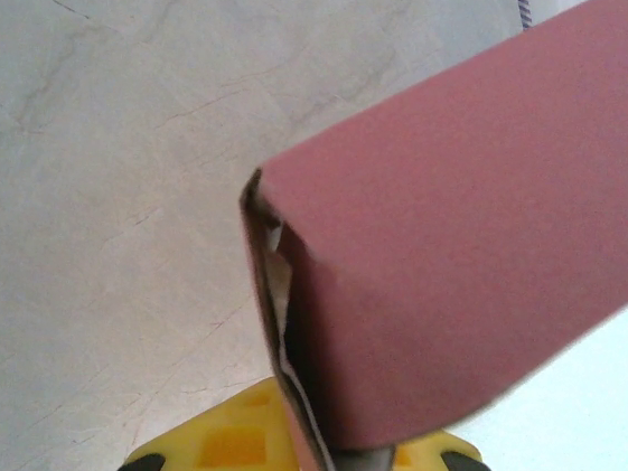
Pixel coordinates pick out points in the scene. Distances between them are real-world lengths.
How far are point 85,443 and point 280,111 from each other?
23.6 cm

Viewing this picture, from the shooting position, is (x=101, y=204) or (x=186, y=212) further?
(x=186, y=212)

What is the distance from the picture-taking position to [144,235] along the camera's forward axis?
243mm

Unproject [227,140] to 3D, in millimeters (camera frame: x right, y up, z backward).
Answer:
(-56, 61, -282)

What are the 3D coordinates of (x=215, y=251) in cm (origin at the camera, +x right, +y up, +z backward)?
(-6.2, -1.0, -27.3)

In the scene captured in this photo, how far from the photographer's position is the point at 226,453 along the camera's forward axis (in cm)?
7.0

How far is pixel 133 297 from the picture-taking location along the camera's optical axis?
23.7cm

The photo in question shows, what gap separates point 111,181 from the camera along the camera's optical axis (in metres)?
0.231

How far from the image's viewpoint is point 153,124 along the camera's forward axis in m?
0.249

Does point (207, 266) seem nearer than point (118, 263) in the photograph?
No

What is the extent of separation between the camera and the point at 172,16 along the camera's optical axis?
259 mm

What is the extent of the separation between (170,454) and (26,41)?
0.739 ft

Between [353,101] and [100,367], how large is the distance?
0.271m

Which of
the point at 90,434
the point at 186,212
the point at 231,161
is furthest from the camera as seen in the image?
the point at 231,161

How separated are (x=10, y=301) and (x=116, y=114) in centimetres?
10.9

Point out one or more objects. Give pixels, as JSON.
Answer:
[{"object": "paper box", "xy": [471, 248]}]

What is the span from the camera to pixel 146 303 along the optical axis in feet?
0.792

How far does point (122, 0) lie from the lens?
24.0 cm
